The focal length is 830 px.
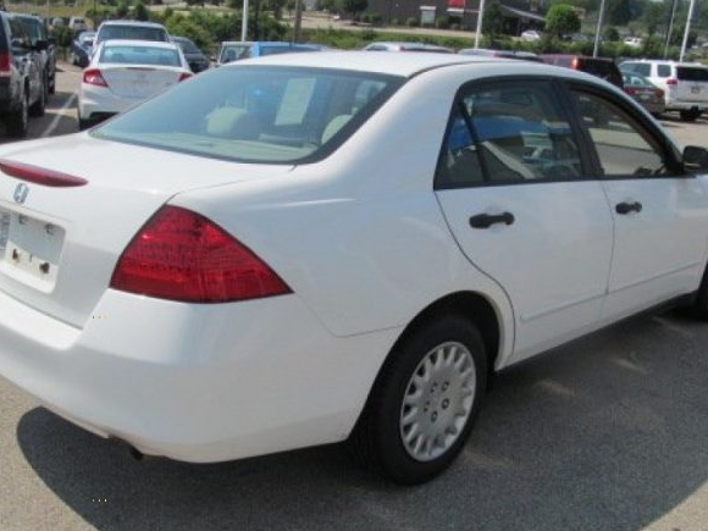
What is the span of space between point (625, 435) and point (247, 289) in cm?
222

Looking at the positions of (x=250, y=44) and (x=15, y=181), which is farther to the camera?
(x=250, y=44)

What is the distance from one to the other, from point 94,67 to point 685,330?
8830 millimetres

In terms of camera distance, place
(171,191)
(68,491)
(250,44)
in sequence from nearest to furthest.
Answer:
1. (171,191)
2. (68,491)
3. (250,44)

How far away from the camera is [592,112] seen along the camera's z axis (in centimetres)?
416

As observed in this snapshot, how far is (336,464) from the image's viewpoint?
339cm

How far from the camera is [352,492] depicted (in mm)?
3189

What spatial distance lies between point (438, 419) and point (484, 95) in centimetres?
137

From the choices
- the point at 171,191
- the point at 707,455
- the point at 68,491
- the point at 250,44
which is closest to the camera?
the point at 171,191

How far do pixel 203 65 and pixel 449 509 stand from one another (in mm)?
21124

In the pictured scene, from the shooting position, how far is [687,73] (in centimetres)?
2569

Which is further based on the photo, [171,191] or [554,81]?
[554,81]

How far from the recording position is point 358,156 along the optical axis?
2908 millimetres

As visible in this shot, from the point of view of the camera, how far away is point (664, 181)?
4574mm

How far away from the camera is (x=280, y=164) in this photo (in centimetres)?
288

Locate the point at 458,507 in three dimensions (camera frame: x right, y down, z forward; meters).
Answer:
(0.39, 0.91, 3.16)

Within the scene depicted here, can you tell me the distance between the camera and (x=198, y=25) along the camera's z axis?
60.0 metres

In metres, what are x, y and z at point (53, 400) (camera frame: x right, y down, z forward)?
(-0.98, 0.44, 2.69)

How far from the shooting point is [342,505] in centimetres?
310

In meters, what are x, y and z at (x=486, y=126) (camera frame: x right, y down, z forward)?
(0.56, -0.59, 3.51)

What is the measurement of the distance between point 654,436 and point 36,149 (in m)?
3.00

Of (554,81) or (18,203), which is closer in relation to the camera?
(18,203)

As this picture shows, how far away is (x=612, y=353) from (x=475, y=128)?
212 cm
